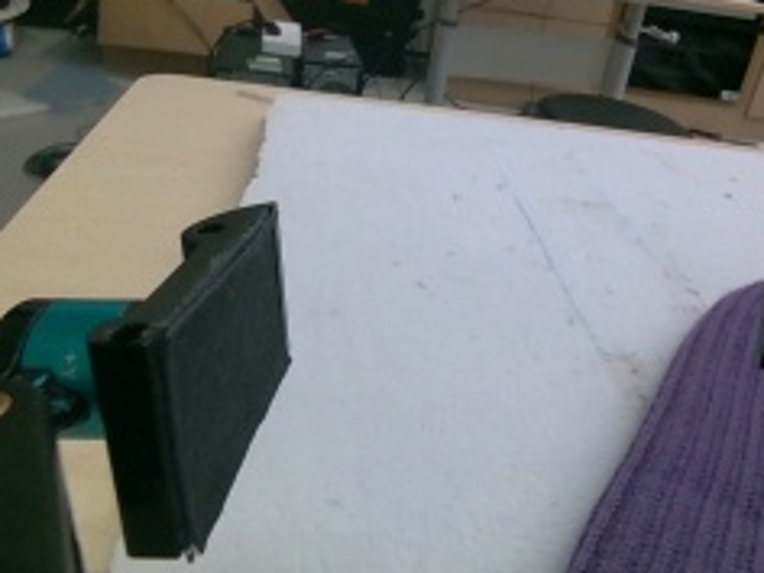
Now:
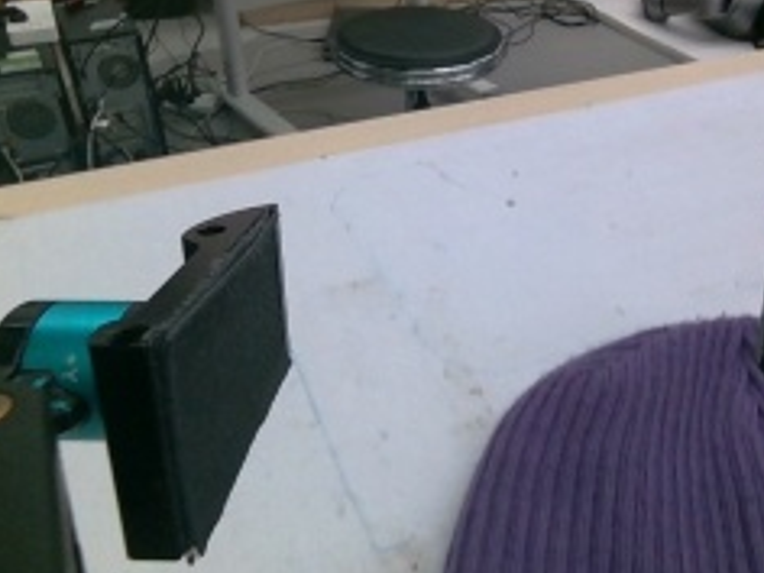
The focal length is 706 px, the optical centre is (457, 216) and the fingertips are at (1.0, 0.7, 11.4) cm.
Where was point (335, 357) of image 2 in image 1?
[570, 239]
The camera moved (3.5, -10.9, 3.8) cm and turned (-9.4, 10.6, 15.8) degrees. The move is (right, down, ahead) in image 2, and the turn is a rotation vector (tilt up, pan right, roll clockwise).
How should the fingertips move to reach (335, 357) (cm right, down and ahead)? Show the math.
Match in image 1: (570, 239)
Lens distortion: small
Corrected for the turn = (570, 239) rotated by (9.4, -10.6, -15.8) degrees = (426, 110)
Disparity in y = 110 - 357 = -247 px
Pixels from centre = 110 - 216 = -106 px
Depth = (focal length * move down - pixels from centre * move ahead) / disparity = (706 * (-10.9) - (-106) * 3.8) / (-247) = (-7695.4 - (-402.8)) / (-247) = -7292.6 / (-247) = 29.5 cm
Right of the camera = (x - centre x) * depth / focal length = (335 - 457) * 29.5 / 706 = -5.1 cm
Down from the camera = (y - centre y) * depth / focal length = (357 - 216) * 29.5 / 706 = 5.9 cm
Offset = (right, down, depth) - fingertips = (-5.1, 5.9, 29.5) - (1.0, 0.7, 11.4) = (-6.1, 5.2, 18.1) cm
Would closing now pinch that exact spot? no
